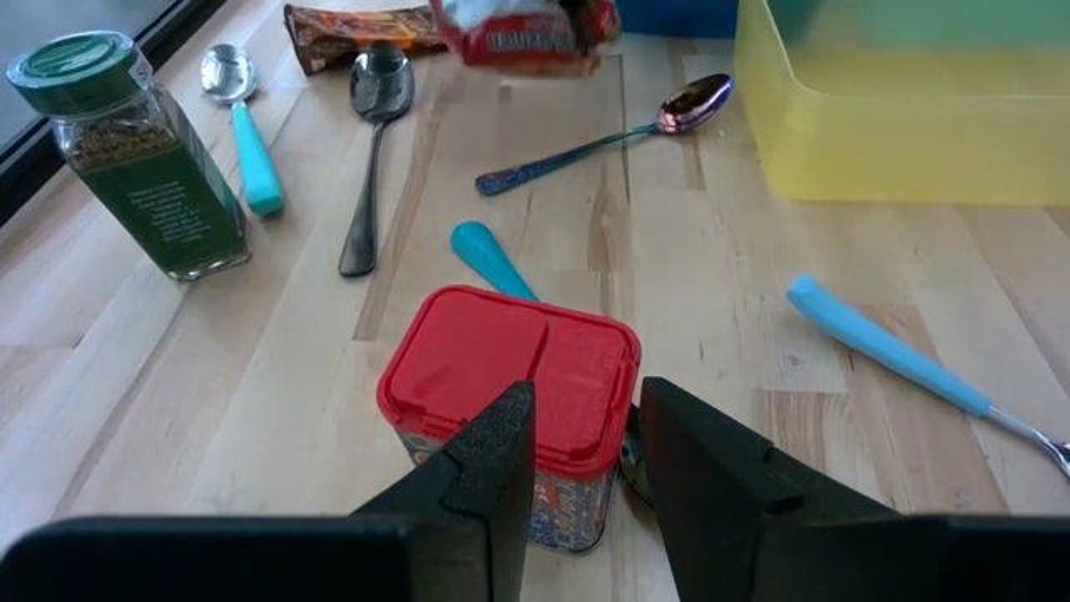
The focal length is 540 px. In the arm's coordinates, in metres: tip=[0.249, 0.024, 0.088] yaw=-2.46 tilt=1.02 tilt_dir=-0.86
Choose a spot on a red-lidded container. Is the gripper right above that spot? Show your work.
Red-lidded container: pixel (489, 340)
Going straight down, the gripper lands at: (587, 455)
Gap right in the picture ≈ -0.025 m
Gap up in the picture ≈ 0.033 m
Picture right, in the arm's axes = (cos(yaw), sin(yaw)) = (cos(-2.46), sin(-2.46)) = (-0.777, -0.630)
Picture up, in the arm's axes = (-sin(yaw), cos(yaw)) = (0.630, -0.777)
Move = gap right × picture right + gap up × picture up = -0.025 × (-0.777, -0.630) + 0.033 × (0.630, -0.777) = (0.040, -0.010) m
New position = tip + move = (0.249, 0.024) + (0.040, -0.010) = (0.289, 0.014) m
Length of the move = √(0.040² + (-0.010)²) = 0.041 m
Lined up (within 0.02 m)? 0.041 ≥ 0.02, so no
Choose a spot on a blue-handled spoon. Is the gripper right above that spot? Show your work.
Blue-handled spoon: pixel (696, 101)
Going straight down, the gripper lands at: (587, 455)
Gap right in the picture ≈ 0.083 m
Gap up in the picture ≈ 0.257 m
Picture right, in the arm's axes = (cos(yaw), sin(yaw)) = (cos(-2.46), sin(-2.46)) = (-0.777, -0.630)
Picture up, in the arm's axes = (-sin(yaw), cos(yaw)) = (0.630, -0.777)
Move = gap right × picture right + gap up × picture up = 0.083 × (-0.777, -0.630) + 0.257 × (0.630, -0.777) = (0.097, -0.252) m
New position = tip + move = (0.249, 0.024) + (0.097, -0.252) = (0.346, -0.228) m
Length of the move = √(0.097² + (-0.252)²) = 0.270 m
Lined up (within 0.02 m)? 0.270 ≥ 0.02, so no
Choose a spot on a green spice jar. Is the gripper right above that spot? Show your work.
Green spice jar: pixel (131, 149)
Going straight down, the gripper lands at: (587, 455)
Gap right in the picture ≈ -0.181 m
Gap up in the picture ≈ 0.137 m
Picture right, in the arm's axes = (cos(yaw), sin(yaw)) = (cos(-2.46), sin(-2.46)) = (-0.777, -0.630)
Picture up, in the arm's axes = (-sin(yaw), cos(yaw)) = (0.630, -0.777)
Move = gap right × picture right + gap up × picture up = -0.181 × (-0.777, -0.630) + 0.137 × (0.630, -0.777) = (0.227, 0.008) m
New position = tip + move = (0.249, 0.024) + (0.227, 0.008) = (0.476, 0.032) m
Length of the move = √(0.227² + 0.008²) = 0.227 m
Lined up (within 0.02 m)? 0.227 ≥ 0.02, so no
